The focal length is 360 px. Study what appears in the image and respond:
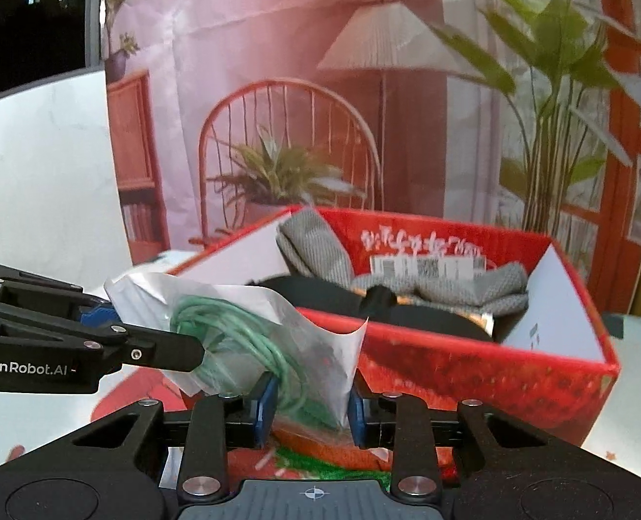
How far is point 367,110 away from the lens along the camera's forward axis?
595 millimetres

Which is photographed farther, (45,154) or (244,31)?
(45,154)

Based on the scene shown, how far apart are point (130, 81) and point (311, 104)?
530 millimetres

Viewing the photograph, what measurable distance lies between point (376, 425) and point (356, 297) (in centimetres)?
25.0

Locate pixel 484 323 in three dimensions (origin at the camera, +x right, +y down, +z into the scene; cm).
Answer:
(14.1, 5.2, 28.9)

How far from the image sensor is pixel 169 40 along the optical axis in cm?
69.2

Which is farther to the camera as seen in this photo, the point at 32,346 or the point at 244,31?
the point at 244,31

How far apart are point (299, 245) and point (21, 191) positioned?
1068mm

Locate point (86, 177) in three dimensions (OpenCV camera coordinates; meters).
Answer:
(-0.765, -0.290, 1.011)

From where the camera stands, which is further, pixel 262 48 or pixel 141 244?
pixel 141 244

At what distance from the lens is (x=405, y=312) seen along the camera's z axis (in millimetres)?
296

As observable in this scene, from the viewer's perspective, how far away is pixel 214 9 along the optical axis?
2.045 feet

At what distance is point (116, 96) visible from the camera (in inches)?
32.21

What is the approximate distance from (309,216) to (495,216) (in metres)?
0.353

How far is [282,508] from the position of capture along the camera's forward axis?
4.8cm

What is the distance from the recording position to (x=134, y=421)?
2.91 inches

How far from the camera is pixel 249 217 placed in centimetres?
77.9

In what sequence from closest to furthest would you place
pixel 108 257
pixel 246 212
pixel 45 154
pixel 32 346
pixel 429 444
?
pixel 429 444
pixel 32 346
pixel 246 212
pixel 45 154
pixel 108 257

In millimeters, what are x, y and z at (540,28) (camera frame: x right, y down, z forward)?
(349, -378, 416)

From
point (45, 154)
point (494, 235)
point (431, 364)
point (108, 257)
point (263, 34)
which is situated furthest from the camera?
point (108, 257)

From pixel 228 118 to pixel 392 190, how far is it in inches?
14.53

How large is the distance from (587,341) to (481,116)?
1.489 feet

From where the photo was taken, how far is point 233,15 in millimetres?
615
